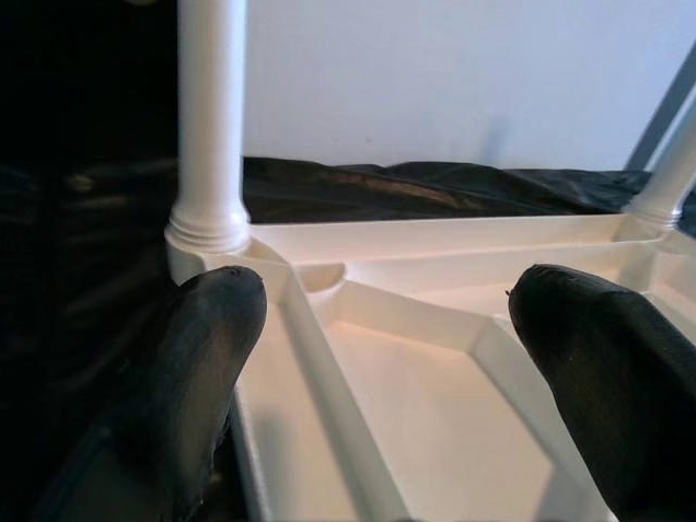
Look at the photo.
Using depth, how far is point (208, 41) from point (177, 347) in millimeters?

229

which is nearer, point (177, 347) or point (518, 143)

point (177, 347)

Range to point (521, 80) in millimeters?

592

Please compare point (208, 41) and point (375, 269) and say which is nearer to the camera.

point (208, 41)

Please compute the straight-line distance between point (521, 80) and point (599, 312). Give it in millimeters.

607

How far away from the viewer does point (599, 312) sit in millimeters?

74

